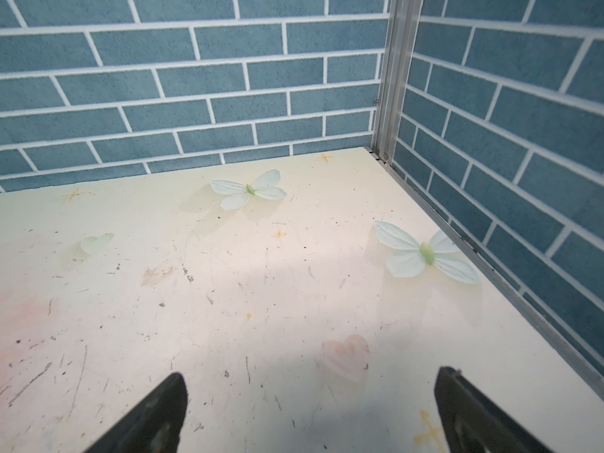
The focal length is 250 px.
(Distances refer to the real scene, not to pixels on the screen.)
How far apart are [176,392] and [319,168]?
36.4 centimetres

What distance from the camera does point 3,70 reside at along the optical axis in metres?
0.339

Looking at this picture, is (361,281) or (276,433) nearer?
(276,433)

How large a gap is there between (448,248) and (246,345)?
0.225 meters

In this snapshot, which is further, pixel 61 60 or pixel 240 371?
pixel 61 60

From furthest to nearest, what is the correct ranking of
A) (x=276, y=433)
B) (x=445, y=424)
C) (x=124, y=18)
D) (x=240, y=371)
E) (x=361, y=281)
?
(x=124, y=18), (x=361, y=281), (x=240, y=371), (x=276, y=433), (x=445, y=424)

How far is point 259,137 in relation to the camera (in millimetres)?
459

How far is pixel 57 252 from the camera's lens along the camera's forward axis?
28.5 cm

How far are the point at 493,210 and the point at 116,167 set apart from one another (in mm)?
563

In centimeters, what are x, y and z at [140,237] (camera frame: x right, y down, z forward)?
(-18.9, 1.3, 29.9)

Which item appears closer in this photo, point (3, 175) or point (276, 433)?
point (276, 433)

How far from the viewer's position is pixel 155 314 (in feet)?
0.727

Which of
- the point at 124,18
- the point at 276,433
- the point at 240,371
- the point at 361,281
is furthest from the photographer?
the point at 124,18

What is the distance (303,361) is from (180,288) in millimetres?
134

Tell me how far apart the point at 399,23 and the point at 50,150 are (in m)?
0.560

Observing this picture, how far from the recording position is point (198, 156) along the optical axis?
1.492 feet

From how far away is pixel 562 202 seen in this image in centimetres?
23.1

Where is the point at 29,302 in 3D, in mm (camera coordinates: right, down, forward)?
(-252, 65, 235)

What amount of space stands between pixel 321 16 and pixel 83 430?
0.491 metres

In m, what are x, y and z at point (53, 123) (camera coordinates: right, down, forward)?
(-0.364, -0.141, 0.382)

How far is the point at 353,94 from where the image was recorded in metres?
0.452

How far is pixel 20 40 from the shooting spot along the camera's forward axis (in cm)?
32.7

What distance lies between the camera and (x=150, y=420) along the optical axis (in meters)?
0.069
